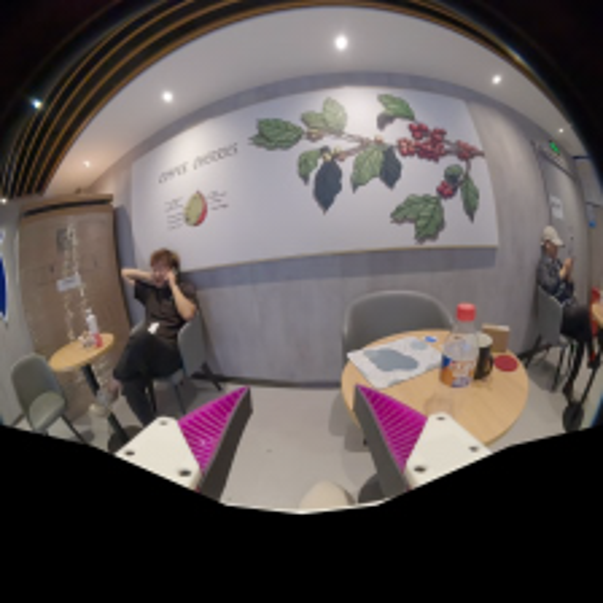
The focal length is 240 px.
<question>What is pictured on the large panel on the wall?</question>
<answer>A branch with green leaves and red berries</answer>
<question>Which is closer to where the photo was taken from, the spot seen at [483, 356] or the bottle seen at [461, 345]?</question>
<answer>The closer one is the bottle.</answer>
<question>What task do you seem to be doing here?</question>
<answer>I seem to be reaching toward a café table to handle or tidy the items on it.</answer>
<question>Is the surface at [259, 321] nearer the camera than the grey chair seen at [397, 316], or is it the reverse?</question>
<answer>The grey chair seen at [397, 316] is nearer the lens.</answer>
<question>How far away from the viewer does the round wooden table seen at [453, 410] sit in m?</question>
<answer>About 0.32 meters.</answer>
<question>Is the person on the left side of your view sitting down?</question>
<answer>Yes, on a chair</answer>
